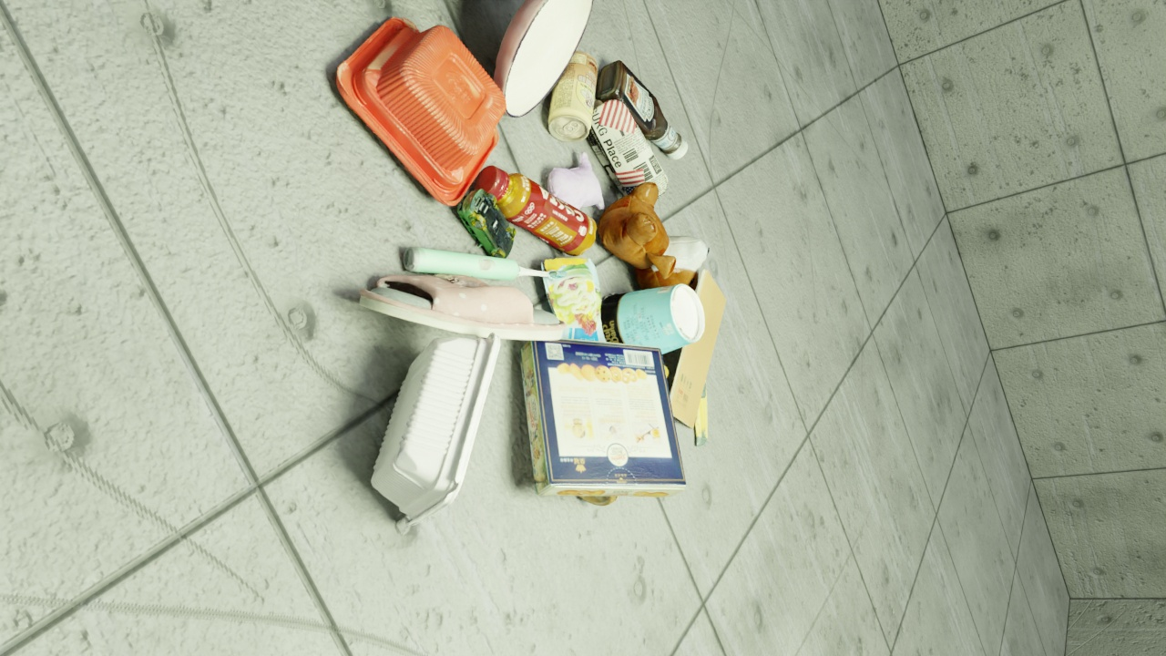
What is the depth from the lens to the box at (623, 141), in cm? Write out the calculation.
Opposite edges: (600, 101), (660, 195)
Actual size across the line of sight ≈ 15.8 cm
Apparent size = √((660 - 600)² + (195 - 101)²) = 112 px
Focal length ≈ 840 px
Distance from the camera = focal length × actual size / apparent size = 840 × 15.8 / 112 = 118.5 cm
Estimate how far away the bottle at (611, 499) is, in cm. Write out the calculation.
Opposite edges: (666, 366), (584, 501)
Actual size across the line of sight ≈ 20.2 cm
Apparent size = √((666 - 584)² + (501 - 366)²) = 158 px
Distance from the camera = focal length × actual size / apparent size = 840 × 20.2 / 158 = 107.4 cm
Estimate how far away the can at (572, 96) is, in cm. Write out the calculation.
Opposite edges: (577, 51), (567, 141)
Actual size across the line of sight ≈ 12.3 cm
Apparent size = √((577 - 567)² + (141 - 51)²) = 91 px
Distance from the camera = focal length × actual size / apparent size = 840 × 12.3 / 91 = 113.5 cm
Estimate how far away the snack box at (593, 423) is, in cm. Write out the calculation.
Opposite edges: (526, 425), (675, 425)
Actual size across the line of sight ≈ 17.4 cm
Apparent size = 675 - 526 = 149 px
Distance from the camera = focal length × actual size / apparent size = 840 × 17.4 / 149 = 98.1 cm
